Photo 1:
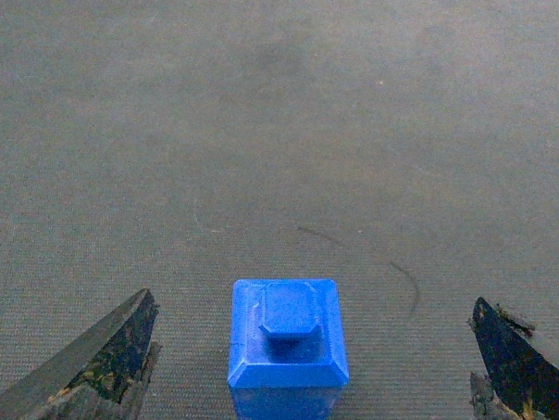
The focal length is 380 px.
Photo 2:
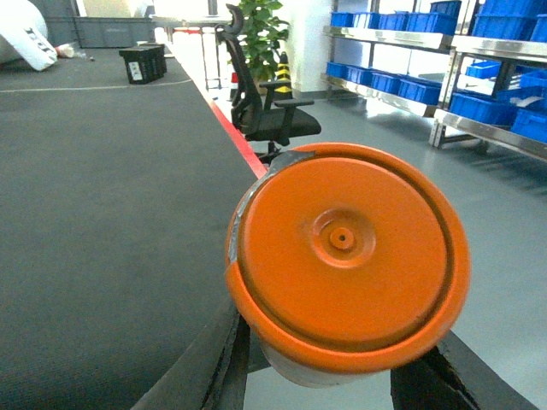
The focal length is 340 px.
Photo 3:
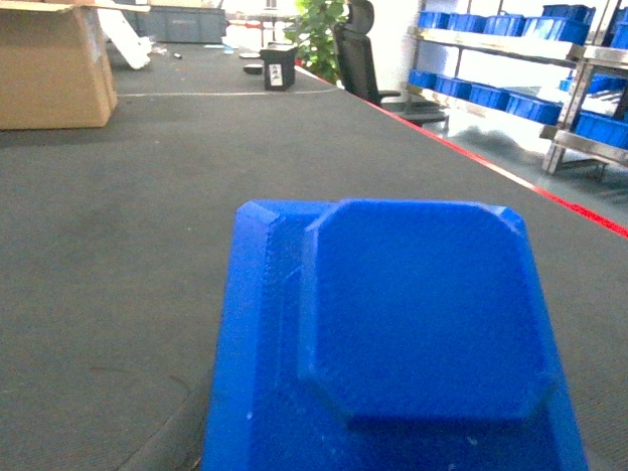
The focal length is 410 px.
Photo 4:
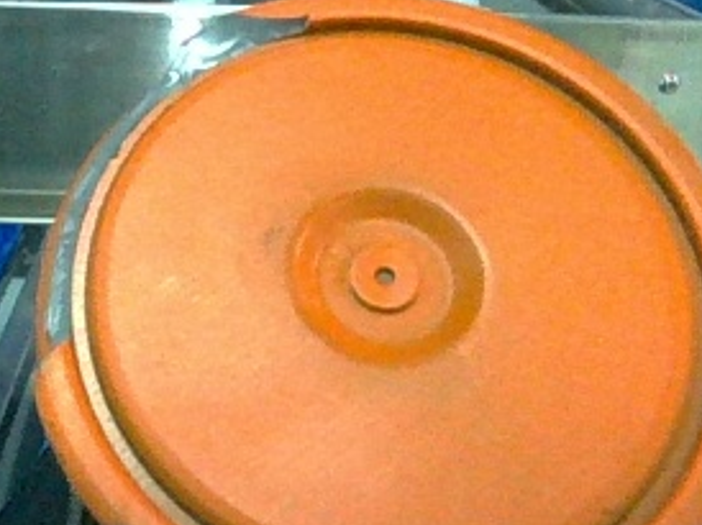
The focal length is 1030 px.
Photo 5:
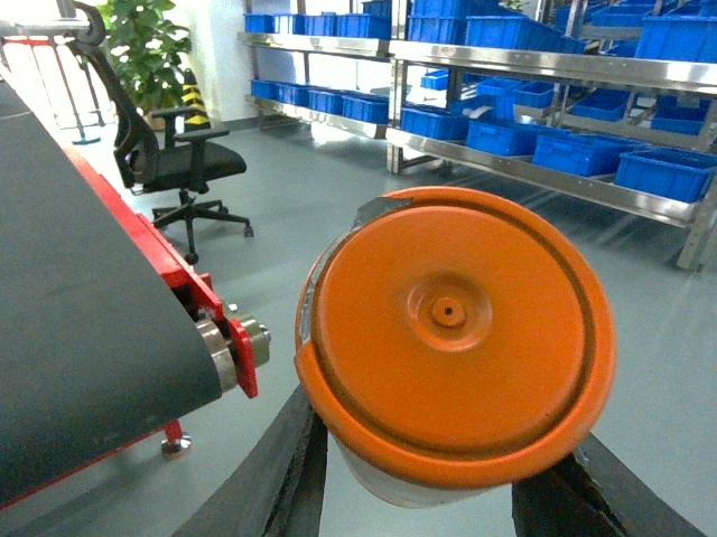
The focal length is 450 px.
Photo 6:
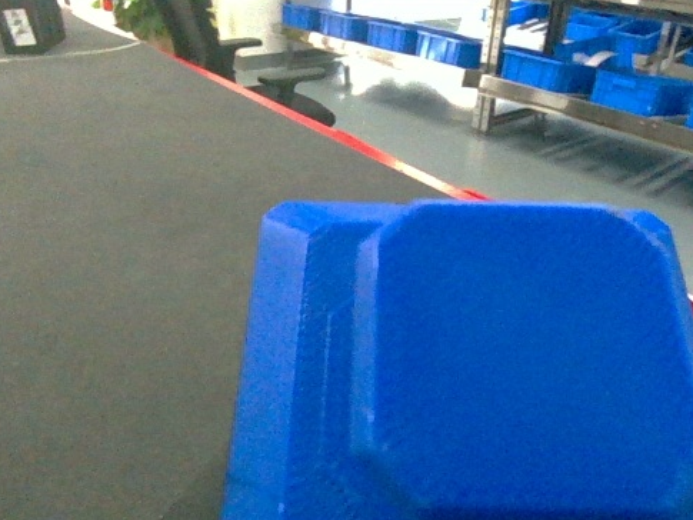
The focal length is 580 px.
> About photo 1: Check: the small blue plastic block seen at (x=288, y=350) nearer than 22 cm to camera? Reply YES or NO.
YES
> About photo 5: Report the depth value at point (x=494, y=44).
237.2 cm
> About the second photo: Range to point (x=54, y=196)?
59.3 cm
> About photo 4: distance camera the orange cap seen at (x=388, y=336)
6.6 cm
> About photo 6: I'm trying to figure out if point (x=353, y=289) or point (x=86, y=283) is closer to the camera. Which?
point (x=353, y=289)
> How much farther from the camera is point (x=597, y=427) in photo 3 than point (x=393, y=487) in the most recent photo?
26.4 cm
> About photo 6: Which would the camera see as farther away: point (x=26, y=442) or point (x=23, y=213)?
point (x=23, y=213)
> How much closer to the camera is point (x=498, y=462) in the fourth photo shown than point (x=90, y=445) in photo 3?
22.5 cm
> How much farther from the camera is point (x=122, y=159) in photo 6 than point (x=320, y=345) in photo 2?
70.4 cm
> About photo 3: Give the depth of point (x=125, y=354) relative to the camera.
36.5 cm
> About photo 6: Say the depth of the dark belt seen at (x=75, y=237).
57.7 cm
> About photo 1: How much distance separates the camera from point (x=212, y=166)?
32.0 cm
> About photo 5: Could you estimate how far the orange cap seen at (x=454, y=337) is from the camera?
6.5 cm
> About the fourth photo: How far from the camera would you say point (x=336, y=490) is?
6.4 cm
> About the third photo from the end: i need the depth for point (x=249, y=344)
6.5 cm
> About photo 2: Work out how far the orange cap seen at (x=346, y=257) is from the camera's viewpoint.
6.6 cm
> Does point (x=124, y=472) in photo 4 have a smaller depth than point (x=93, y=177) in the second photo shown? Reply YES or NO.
YES
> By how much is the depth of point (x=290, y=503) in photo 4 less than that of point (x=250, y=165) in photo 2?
67.2 cm
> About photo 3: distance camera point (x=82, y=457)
28.3 cm
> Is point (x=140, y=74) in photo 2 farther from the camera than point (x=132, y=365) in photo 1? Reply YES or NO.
YES
